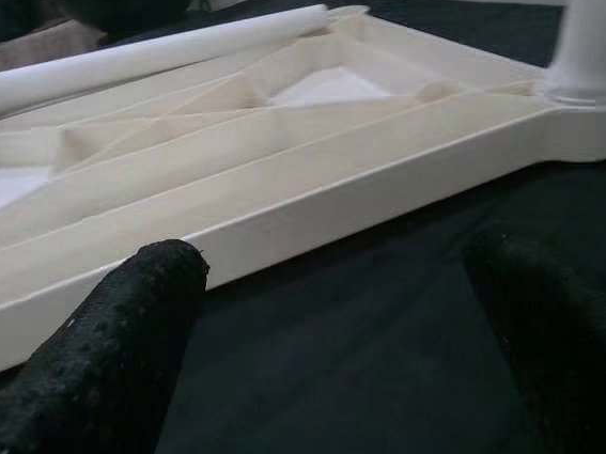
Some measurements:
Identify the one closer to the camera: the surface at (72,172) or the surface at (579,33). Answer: The surface at (579,33)
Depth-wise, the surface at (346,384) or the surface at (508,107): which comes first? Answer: The surface at (346,384)
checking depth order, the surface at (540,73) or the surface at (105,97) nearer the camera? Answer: The surface at (540,73)
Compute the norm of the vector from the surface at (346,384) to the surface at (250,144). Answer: Around 16.5 cm
